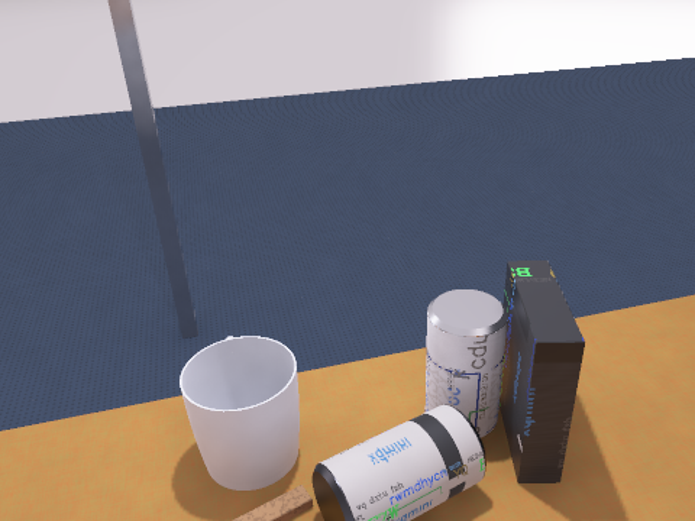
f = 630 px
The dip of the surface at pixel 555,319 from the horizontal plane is 0°.
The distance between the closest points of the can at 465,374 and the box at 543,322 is 4mm.
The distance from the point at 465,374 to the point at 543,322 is 86mm.
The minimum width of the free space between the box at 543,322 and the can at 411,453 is 30mm.
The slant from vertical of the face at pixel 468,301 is 90°.
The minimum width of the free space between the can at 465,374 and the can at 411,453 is 9mm.
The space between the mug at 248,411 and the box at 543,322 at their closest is 177mm.
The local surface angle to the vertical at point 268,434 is 3°.
